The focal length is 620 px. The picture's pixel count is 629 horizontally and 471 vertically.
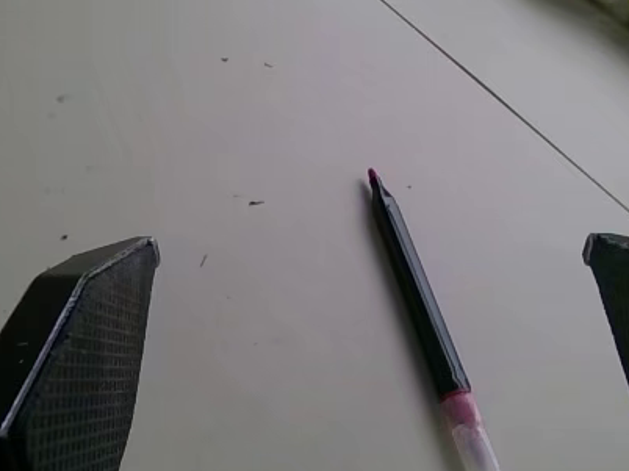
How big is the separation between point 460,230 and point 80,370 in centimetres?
23.0

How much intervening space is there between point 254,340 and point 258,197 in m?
0.068

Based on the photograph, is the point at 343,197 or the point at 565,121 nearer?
the point at 343,197

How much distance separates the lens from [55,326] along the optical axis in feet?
0.219

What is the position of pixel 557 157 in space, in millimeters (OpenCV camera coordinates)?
(130, -42, 337)

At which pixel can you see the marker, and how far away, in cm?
(420, 309), 23.5 cm

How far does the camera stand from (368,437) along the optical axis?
205 millimetres

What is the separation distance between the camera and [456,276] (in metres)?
0.261

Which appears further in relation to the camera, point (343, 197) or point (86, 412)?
point (343, 197)

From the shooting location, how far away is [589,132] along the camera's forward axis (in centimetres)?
35.6

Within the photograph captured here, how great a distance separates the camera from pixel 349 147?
0.965 feet

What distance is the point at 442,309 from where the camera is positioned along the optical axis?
0.247 meters

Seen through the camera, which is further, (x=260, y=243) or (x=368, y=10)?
(x=368, y=10)

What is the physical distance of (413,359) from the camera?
0.229 meters

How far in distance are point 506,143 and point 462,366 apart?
0.154 meters

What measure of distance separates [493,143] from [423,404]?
165 millimetres

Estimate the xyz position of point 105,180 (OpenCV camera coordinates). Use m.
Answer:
(-0.083, -0.022, 0.241)

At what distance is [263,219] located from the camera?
25.2 centimetres
